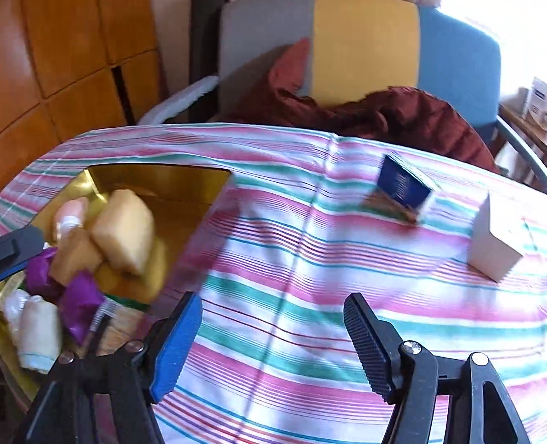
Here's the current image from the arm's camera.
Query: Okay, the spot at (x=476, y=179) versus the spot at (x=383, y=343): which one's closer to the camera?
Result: The spot at (x=383, y=343).
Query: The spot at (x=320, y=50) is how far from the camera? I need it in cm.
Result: 73.2 centimeters.
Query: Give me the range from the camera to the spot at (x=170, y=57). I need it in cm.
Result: 110.6 centimeters.
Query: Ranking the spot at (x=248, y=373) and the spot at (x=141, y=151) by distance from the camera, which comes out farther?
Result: The spot at (x=141, y=151).
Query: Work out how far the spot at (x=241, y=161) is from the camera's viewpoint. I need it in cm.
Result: 35.3 centimeters.
